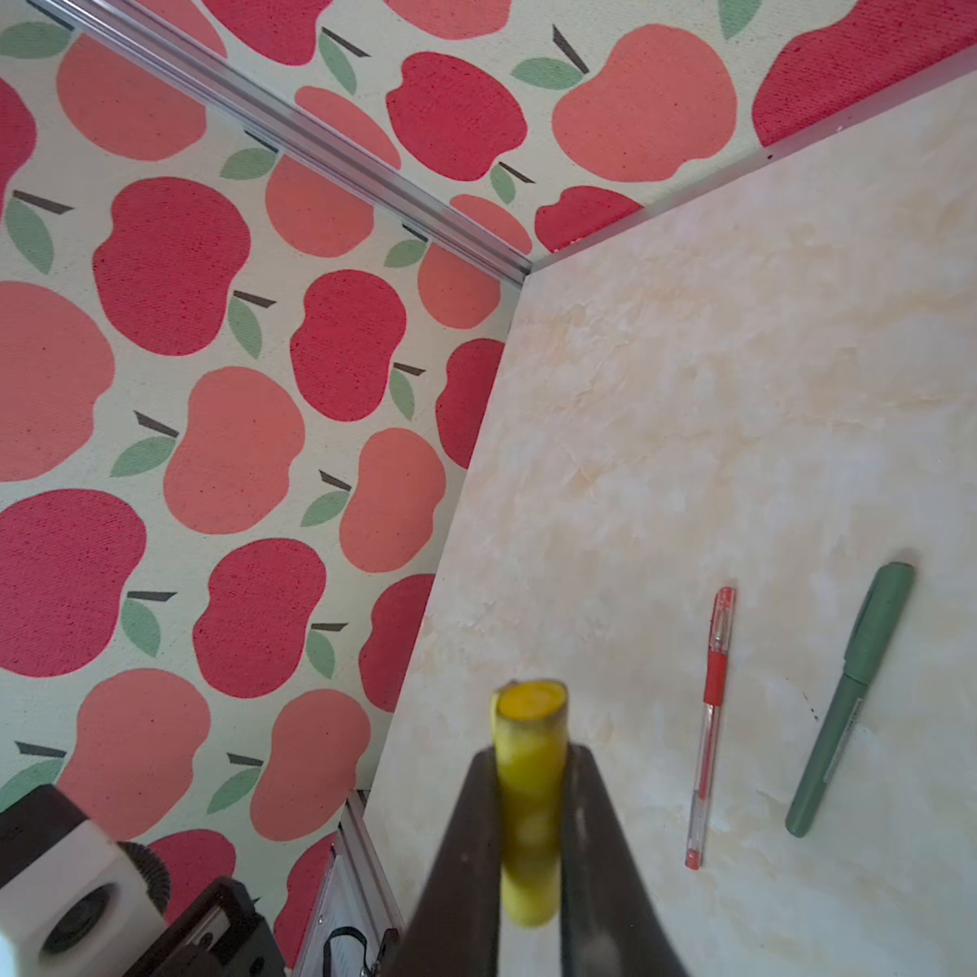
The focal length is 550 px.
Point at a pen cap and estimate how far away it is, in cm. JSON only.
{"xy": [892, 581], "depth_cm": 27.0}
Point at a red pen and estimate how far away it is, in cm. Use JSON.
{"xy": [719, 639], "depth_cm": 34.2}
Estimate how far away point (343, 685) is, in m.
0.74
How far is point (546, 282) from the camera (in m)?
0.71
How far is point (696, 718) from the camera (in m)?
0.34
